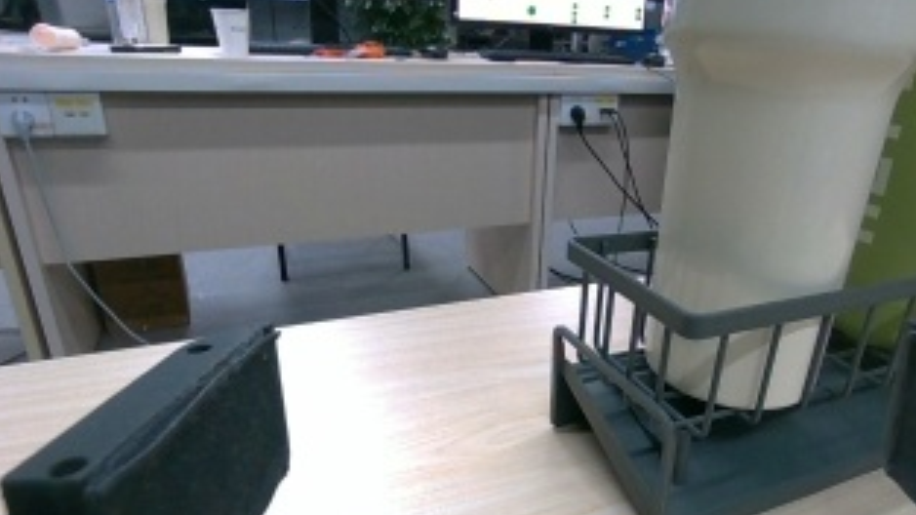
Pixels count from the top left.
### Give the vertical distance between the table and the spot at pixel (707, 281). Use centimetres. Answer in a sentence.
The spot at pixel (707, 281) is 10.3 centimetres above the table.

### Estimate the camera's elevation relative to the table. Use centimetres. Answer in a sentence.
The camera is 19.3 centimetres above the table.

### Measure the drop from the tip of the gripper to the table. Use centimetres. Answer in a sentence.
The tool tip's height over the table is 14.2 centimetres.

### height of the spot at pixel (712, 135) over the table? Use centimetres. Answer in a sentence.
Measured up from the table, the spot at pixel (712, 135) is at 15.8 centimetres.

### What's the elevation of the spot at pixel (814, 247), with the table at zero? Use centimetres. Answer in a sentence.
The spot at pixel (814, 247) is 12.1 centimetres above the table.

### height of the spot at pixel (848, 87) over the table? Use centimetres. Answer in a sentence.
The spot at pixel (848, 87) is 17.9 centimetres above the table.

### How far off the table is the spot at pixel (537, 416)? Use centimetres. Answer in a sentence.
Relative to the table, the height of the spot at pixel (537, 416) is 0.0 centimetres.

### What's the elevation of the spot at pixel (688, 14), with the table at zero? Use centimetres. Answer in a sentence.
Measured up from the table, the spot at pixel (688, 14) is at 19.9 centimetres.

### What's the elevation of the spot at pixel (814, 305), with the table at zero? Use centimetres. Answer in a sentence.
Measured up from the table, the spot at pixel (814, 305) is at 10.1 centimetres.

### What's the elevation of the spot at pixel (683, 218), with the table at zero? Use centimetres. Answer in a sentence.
Relative to the table, the height of the spot at pixel (683, 218) is 12.4 centimetres.

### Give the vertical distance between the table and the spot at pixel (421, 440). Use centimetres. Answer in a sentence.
Relative to the table, the height of the spot at pixel (421, 440) is 0.0 centimetres.

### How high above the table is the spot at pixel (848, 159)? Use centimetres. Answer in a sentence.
Relative to the table, the height of the spot at pixel (848, 159) is 15.4 centimetres.

